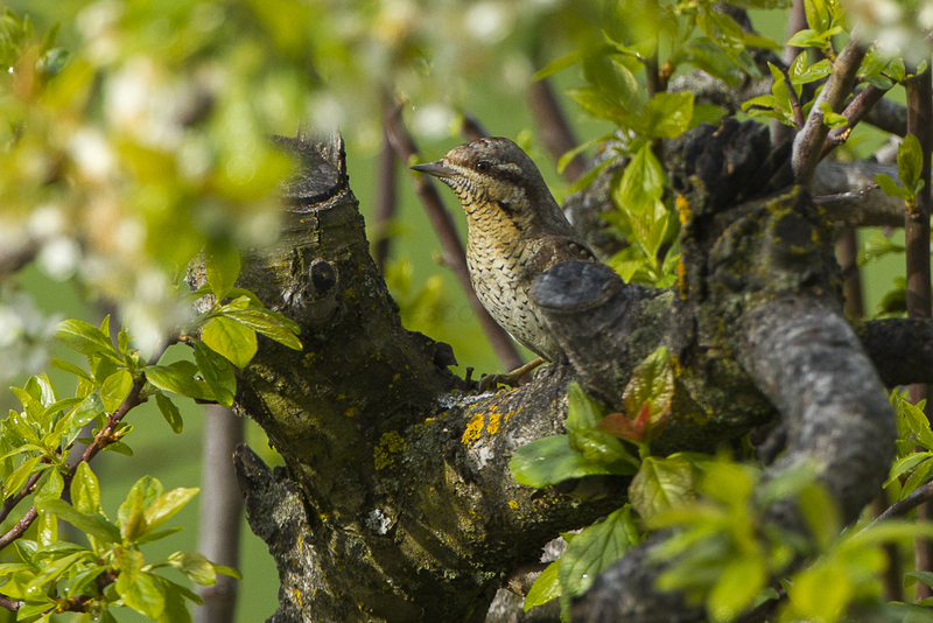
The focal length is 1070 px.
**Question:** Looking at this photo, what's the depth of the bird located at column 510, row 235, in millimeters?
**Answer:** It's 344 millimeters away.

